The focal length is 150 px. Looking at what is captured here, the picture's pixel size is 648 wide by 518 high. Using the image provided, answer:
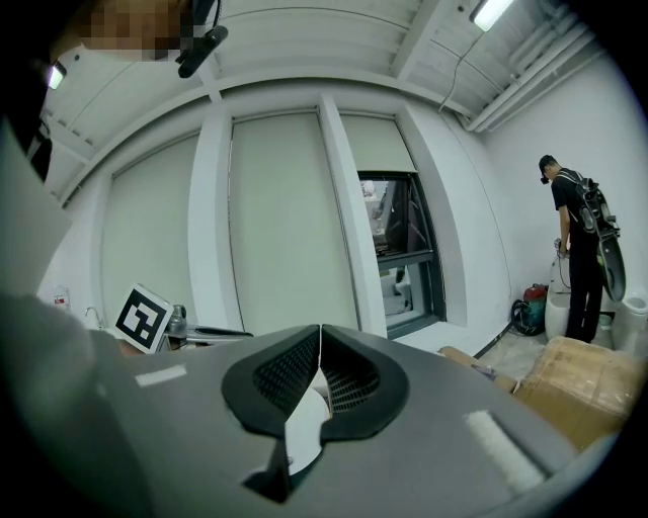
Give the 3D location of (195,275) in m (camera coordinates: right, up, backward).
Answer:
(-0.765, -0.126, -0.753)

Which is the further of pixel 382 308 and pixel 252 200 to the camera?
pixel 252 200

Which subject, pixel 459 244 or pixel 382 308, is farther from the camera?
pixel 459 244

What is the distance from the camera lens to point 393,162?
119.5cm

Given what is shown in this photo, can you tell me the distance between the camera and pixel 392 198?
1370 millimetres

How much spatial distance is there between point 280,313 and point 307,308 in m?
0.18

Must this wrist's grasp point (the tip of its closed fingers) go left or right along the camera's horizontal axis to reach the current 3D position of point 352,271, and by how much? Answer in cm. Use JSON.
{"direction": "right", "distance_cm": 20.1}

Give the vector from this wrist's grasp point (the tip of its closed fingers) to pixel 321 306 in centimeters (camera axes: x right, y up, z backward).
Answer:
(-0.8, -28.7, -87.0)

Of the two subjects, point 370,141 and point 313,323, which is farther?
point 370,141

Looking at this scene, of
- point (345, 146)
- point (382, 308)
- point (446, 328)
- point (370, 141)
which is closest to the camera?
point (382, 308)

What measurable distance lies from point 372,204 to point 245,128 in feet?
4.45

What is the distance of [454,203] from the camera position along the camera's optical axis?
992mm

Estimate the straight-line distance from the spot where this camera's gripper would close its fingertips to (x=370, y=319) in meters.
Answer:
0.83

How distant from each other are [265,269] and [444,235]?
143.6 centimetres

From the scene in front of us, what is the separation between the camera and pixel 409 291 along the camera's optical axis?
1.50 meters

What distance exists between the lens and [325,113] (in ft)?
3.18

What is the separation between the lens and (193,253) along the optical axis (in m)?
0.76

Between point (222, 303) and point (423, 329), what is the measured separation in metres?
1.56

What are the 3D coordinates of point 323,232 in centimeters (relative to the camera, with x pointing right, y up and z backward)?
(-0.1, 15.3, -102.6)

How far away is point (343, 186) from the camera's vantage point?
0.93 meters

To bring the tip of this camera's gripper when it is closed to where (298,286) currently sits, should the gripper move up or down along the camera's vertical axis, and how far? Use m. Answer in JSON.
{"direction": "down", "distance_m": 0.157}

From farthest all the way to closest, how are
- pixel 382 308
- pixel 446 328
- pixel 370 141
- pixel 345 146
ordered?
pixel 370 141, pixel 446 328, pixel 345 146, pixel 382 308

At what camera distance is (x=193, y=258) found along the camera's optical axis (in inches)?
29.94

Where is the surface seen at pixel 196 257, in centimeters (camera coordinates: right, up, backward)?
(-76.2, -1.7, -76.4)

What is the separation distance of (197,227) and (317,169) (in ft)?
3.02

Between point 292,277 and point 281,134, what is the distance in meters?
1.19

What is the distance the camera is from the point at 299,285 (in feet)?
3.21
